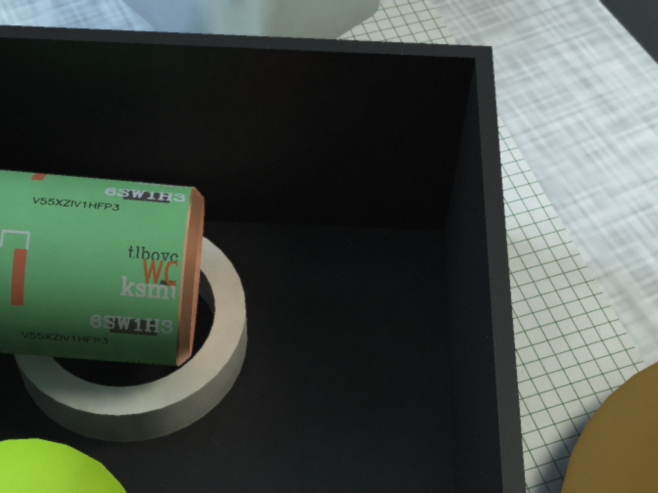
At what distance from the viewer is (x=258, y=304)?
542 millimetres

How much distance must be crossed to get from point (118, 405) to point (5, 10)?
28.6 cm

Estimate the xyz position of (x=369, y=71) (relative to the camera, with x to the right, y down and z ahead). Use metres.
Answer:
(0.017, -0.073, 0.485)

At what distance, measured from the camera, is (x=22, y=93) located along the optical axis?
50.2 centimetres

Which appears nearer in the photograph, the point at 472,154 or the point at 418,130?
the point at 472,154

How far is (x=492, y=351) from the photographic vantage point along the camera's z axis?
397 mm

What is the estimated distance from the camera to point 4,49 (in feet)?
1.580

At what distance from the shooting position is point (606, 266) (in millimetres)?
565

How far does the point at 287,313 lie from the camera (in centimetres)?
53.9

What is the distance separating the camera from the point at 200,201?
18.50 inches

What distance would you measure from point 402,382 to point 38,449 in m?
0.192

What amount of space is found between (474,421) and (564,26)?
0.311 meters

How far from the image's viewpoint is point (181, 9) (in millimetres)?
616

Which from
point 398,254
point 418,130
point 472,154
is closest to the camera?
point 472,154

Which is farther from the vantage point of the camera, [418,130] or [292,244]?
[292,244]

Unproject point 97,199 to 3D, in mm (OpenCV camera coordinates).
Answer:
(-90, -19, 456)
